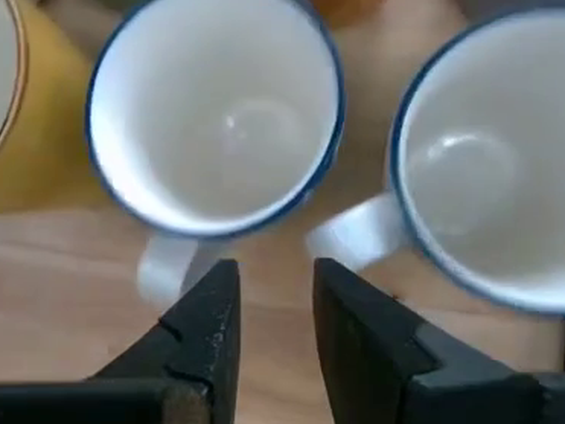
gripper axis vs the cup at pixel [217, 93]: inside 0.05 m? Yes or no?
yes
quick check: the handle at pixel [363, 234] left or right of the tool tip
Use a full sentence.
In the photo, the handle at pixel [363, 234] is found to the right of the gripper.
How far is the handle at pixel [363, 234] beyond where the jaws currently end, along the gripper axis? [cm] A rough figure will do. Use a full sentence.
Projected onto the approach axis, the distance from the fingertips to the handle at pixel [363, 234] comes to 4 cm.
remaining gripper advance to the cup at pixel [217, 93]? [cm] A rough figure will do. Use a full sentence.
Projected onto the approach axis, the distance from the fingertips to the cup at pixel [217, 93] comes to 13 cm.
